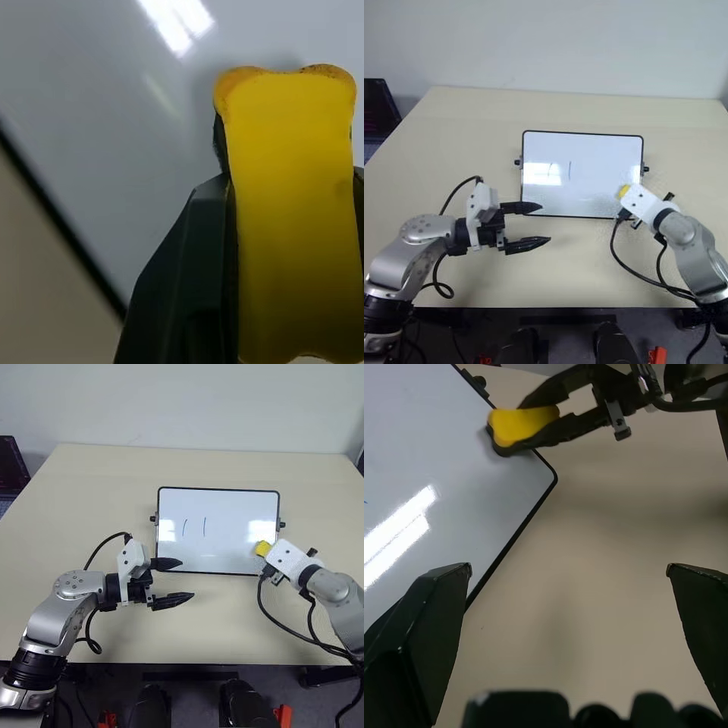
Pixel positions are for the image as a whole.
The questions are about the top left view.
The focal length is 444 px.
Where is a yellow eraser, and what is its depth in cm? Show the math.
Pixel: (294, 227)
Opposite edges: (283, 71), (301, 356)
Apparent span = √((301 - 283)² + (356 - 71)²) = 286 px
Physical span ≈ 5.7 cm
Depth = focal length · physical span / apparent span = 444 · 5.7 / 286 = 8.8 cm
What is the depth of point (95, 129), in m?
0.105
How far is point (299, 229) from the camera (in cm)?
8.7
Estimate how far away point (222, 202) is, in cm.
7.9
